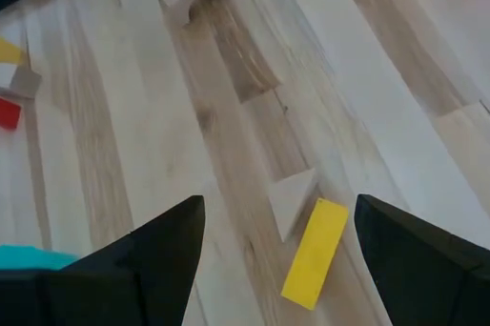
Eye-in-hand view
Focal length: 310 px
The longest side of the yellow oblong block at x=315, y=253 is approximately 75 mm.
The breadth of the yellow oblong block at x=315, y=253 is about 24 mm.
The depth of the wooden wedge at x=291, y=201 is 221 mm.
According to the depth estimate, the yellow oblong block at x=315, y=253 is 219 mm from the camera.
